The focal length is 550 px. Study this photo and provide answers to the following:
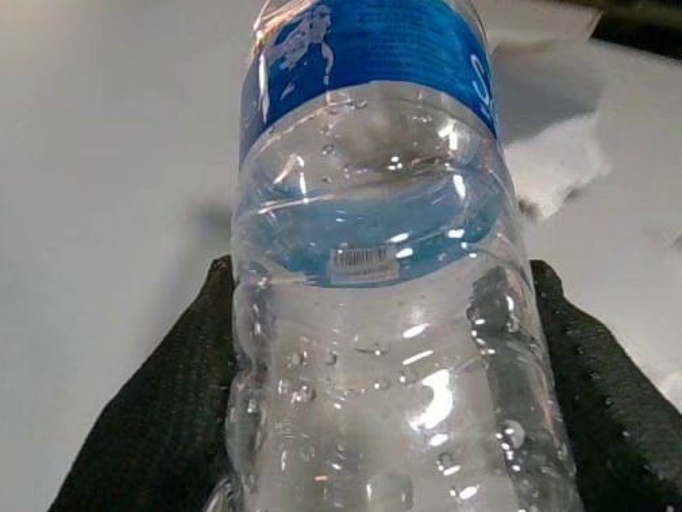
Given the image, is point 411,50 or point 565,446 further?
point 411,50

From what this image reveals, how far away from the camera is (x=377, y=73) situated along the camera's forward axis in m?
0.09

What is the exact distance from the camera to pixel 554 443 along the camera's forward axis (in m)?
0.07

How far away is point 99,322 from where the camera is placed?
0.17m

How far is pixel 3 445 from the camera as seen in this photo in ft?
0.45

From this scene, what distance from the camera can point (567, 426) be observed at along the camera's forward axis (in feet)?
0.22

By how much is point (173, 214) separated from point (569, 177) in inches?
9.01

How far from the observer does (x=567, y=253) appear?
27.5 cm

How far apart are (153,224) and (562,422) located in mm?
181

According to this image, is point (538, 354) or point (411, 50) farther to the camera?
point (411, 50)

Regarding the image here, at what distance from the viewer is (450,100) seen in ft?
0.31

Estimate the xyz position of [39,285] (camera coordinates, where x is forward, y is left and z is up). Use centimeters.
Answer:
(17.6, 9.9, -1.0)

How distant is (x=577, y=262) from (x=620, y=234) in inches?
2.08

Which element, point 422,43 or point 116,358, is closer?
point 422,43

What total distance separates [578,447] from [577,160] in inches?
11.68

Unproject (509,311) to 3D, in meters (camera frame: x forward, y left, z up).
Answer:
(0.075, -0.023, -0.008)

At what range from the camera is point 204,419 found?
6.5cm
